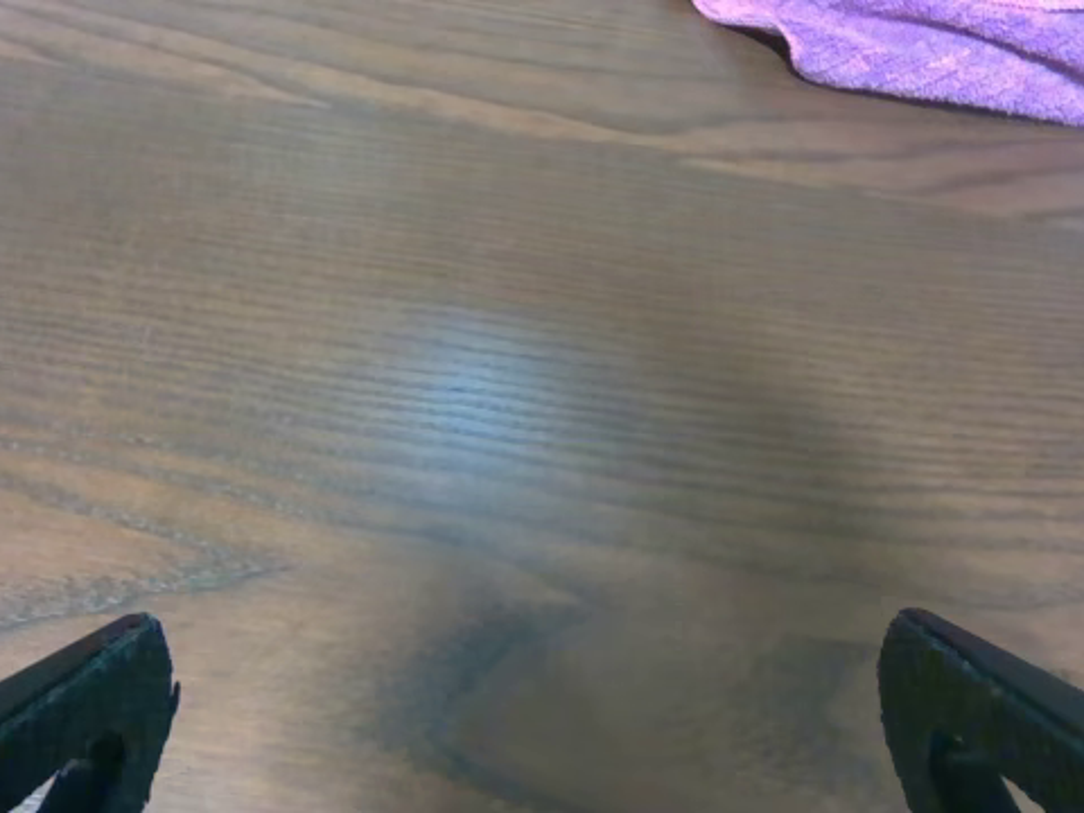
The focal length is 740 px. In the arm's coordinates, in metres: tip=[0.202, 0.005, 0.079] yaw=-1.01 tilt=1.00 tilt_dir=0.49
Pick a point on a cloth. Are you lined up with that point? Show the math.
Cloth: pixel (1078, 64)
Where the gripper would land if it went straight down: (473, 760)
Error right in the picture ≈ 0.256 m
Error up in the picture ≈ 0.277 m
Picture right, in the arm's axes = (cos(yaw), sin(yaw)) = (cos(-1.01), sin(-1.01)) = (0.532, -0.847)
Picture up, in the arm's axes = (-sin(yaw), cos(yaw)) = (0.847, 0.532)
Move = error right · picture right + error up · picture up = 0.256 · (0.532, -0.847) + 0.277 · (0.847, 0.532) = (0.371, -0.069) m
Goal = tip + move = (0.202, 0.005) + (0.371, -0.069) = (0.573, -0.064) m
Length of the move = √(0.371² + (-0.069)²) = 0.377 m
Lined up (within 0.02 m)? 0.377 ≥ 0.02, so no
